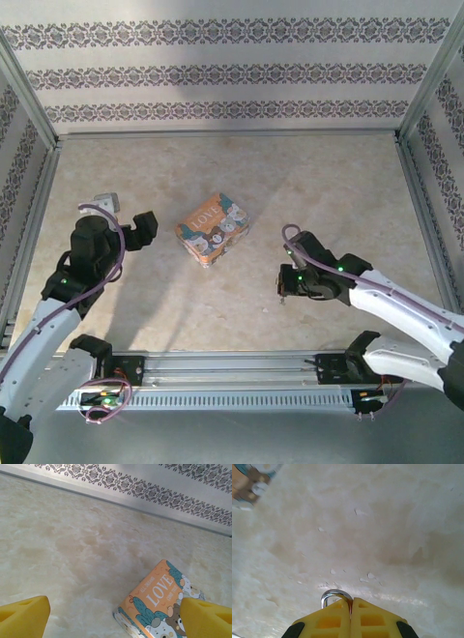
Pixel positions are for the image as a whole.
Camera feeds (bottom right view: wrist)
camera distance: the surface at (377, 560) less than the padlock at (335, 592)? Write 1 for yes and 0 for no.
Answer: 0
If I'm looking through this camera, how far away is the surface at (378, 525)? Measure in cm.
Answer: 15.4 centimeters.
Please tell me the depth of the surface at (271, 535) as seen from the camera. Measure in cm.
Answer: 20.6 centimeters.
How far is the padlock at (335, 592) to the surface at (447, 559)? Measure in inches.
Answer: 4.5 inches.
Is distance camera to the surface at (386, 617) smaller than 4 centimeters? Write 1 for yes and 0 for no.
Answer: 0
